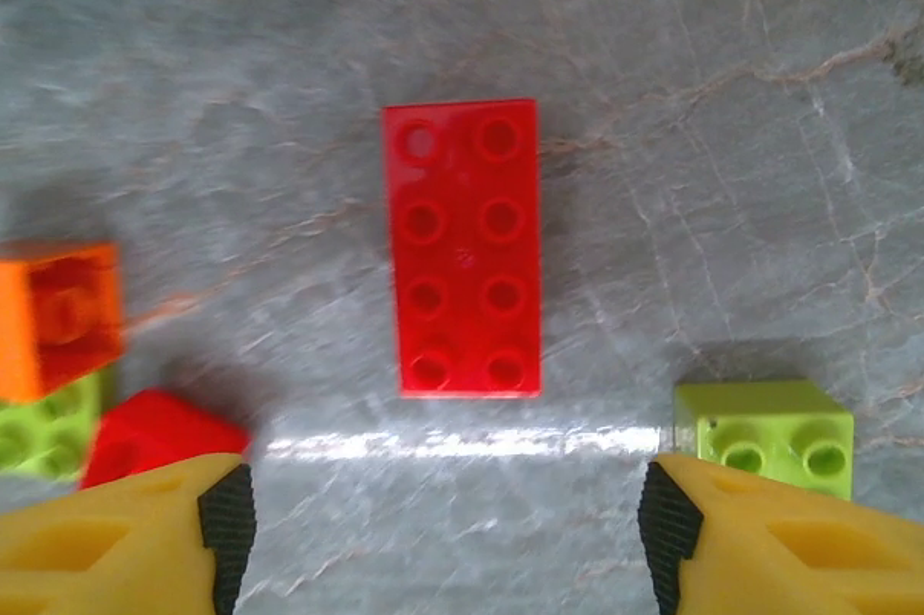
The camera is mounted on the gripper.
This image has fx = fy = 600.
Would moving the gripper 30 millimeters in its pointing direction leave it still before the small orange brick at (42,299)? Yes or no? yes
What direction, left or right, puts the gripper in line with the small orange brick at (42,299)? left
